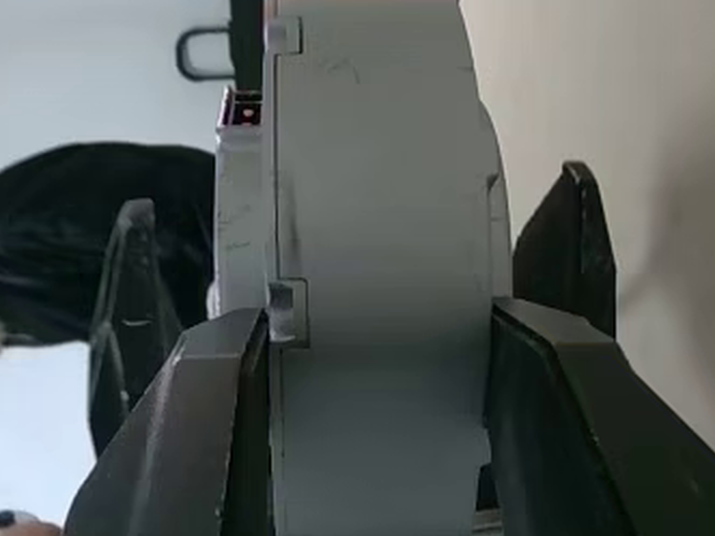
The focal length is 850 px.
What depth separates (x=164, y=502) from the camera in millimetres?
64

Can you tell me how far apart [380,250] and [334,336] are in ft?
0.03

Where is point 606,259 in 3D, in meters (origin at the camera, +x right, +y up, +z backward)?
(0.039, 0.001, -0.138)

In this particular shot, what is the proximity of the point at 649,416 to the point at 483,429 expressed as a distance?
0.089ft

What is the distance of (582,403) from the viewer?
7.5 cm

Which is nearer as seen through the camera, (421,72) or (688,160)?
(421,72)

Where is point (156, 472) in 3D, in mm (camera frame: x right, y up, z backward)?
(-16, -16, -67)

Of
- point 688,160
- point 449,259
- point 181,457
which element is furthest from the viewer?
point 688,160

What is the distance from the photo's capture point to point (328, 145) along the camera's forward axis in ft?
0.31

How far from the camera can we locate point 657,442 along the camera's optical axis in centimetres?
7.2

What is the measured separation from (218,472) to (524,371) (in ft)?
0.11

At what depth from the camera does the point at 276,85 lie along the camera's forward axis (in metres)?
0.10

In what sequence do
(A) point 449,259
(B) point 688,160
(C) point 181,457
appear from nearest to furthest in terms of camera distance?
(C) point 181,457 → (A) point 449,259 → (B) point 688,160

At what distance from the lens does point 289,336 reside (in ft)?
0.30

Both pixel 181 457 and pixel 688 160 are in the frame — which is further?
pixel 688 160

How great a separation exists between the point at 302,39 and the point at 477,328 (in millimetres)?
42

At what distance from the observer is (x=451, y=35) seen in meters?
0.11

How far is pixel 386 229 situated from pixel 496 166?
0.050 feet

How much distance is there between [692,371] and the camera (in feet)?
0.66

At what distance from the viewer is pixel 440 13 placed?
110 mm

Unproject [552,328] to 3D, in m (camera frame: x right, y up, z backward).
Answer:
(0.019, -0.006, -0.086)
